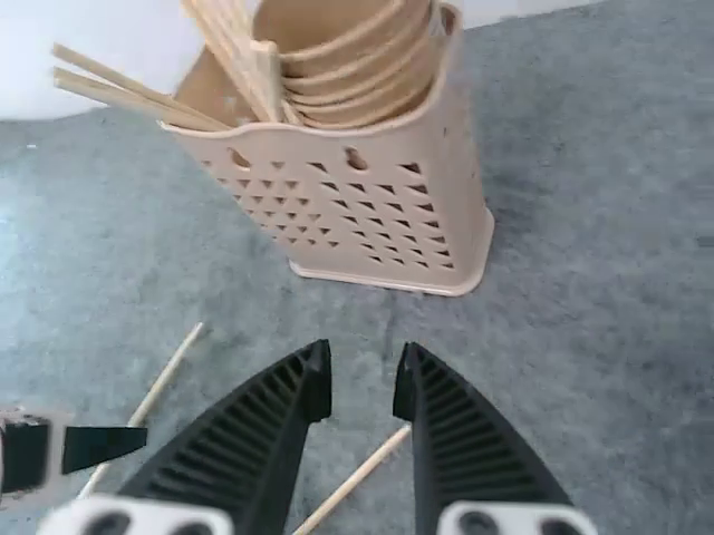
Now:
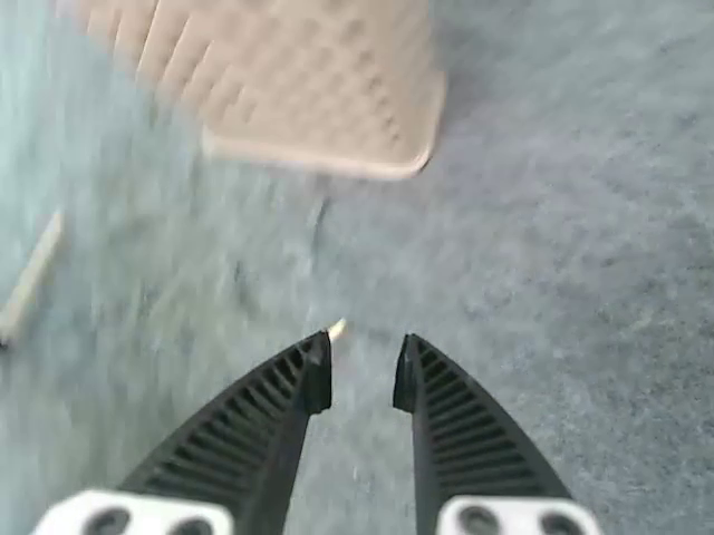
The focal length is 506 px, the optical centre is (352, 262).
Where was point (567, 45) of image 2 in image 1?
[595, 184]
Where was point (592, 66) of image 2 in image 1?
[619, 200]
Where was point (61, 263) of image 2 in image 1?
[172, 372]
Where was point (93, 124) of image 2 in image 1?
[204, 258]
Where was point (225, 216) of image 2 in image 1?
[309, 331]
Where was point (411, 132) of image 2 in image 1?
[463, 258]
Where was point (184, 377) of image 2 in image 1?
hidden
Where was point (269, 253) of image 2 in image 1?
[345, 362]
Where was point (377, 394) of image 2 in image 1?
hidden
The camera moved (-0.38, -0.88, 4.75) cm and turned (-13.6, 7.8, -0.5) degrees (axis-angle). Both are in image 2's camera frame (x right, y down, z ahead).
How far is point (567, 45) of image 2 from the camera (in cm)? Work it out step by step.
In image 1: (595, 184)
Lens distortion: small
With the camera's turn undone = (595, 184) rotated by (13.6, -7.8, 0.5) degrees = (529, 64)
Parallax in x = 529 - 567 = -38 px
Pixels from centre = 529 - 352 = 177 px
Depth = (focal length · move right - pixels from centre · move ahead) / parallax = (506 · (-0.38) - 177 · 4.75) / (-38) = (-192.28 - 840.75) / (-38) = -1033.03 / (-38) = 27.2 cm
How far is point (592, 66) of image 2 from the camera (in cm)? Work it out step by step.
In image 1: (619, 200)
Lens distortion: small
With the camera's turn undone = (619, 200) rotated by (13.6, -7.8, 0.5) degrees = (549, 82)
Parallax in x = 549 - 592 = -43 px
Pixels from centre = 549 - 352 = 197 px
Depth = (focal length · move right - pixels from centre · move ahead) / parallax = (506 · (-0.38) - 197 · 4.75) / (-43) = (-192.28 - 935.75) / (-43) = -1128.03 / (-43) = 26.2 cm
